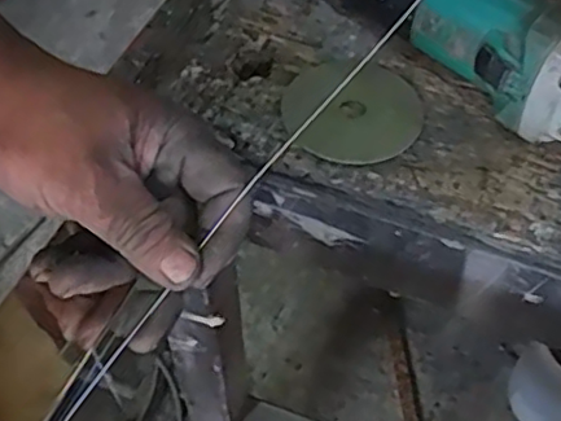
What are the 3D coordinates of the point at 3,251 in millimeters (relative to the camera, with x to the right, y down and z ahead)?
(-428, 62, 1215)

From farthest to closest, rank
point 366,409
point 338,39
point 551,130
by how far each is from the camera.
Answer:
1. point 366,409
2. point 338,39
3. point 551,130

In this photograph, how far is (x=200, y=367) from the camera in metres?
0.70

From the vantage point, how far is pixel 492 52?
395mm

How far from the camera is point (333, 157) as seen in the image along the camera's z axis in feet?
1.35

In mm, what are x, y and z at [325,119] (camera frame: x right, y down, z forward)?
(26, -53, 431)

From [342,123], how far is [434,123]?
54mm

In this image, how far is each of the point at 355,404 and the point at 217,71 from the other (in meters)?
0.73

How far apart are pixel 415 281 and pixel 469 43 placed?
5.66 inches

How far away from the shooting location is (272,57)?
0.47 meters

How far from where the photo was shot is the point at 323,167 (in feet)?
1.36

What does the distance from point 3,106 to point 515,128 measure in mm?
261

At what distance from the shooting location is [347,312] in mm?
1149

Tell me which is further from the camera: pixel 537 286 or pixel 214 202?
pixel 537 286

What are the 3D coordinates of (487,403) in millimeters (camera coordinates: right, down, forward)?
(299, 277, 1080)

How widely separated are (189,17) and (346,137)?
5.81 inches

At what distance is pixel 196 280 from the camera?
0.32 metres

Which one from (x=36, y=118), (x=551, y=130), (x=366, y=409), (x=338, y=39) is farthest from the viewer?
(x=366, y=409)

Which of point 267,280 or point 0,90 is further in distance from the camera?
point 267,280

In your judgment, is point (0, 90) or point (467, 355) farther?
point (467, 355)

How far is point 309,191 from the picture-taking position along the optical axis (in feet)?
1.40

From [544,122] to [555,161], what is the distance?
37 millimetres

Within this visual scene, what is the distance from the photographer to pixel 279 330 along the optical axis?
1.14 m
